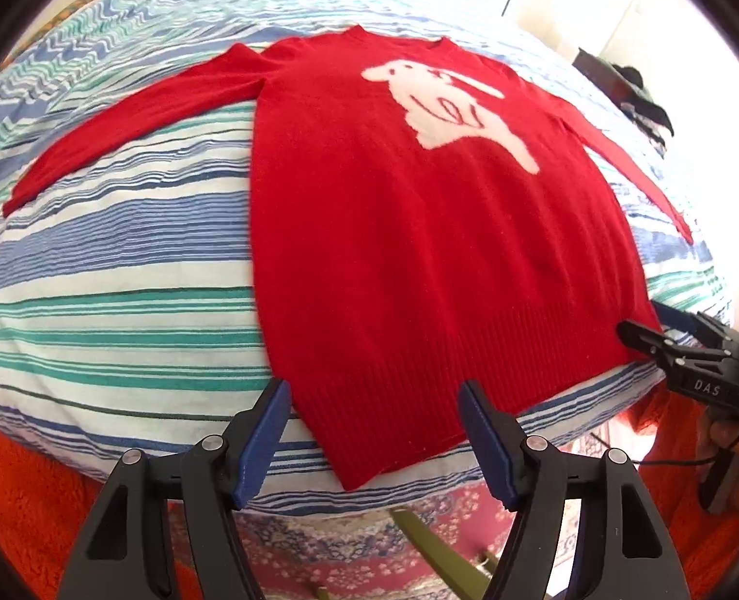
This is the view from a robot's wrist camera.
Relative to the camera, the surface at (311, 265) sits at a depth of 138mm.
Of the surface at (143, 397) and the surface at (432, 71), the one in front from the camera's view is the surface at (143, 397).
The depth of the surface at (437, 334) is 132mm.
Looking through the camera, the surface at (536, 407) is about 134mm away.
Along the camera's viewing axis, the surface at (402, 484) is 122mm out.
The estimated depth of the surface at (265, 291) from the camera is 132mm.
